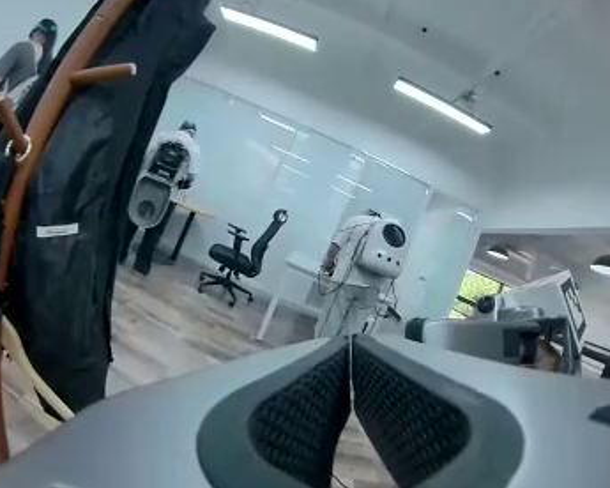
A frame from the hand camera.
**Need the closer of the point at (106, 83) and the point at (292, 128) to the camera. Return JSON.**
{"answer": "point at (106, 83)"}

**What depth does the camera see the point at (526, 320) at, in centimetres? Return JSON.**
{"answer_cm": 16.0}

**Can you tell me which is farther away, the point at (264, 170) or the point at (128, 6)? Return JSON.**
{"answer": "point at (264, 170)"}

**What's the range from the camera to the point at (126, 248), in centimetres? Return JSON.**
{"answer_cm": 260.3}

**Could you estimate how far the point at (105, 308) is from the camera, in centimetres? Return JSON.**
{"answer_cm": 45.3}

**Give the 3D distance separating the point at (106, 83) and the point at (526, 320). Use centimetres. Return JSON.**
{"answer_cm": 55.7}

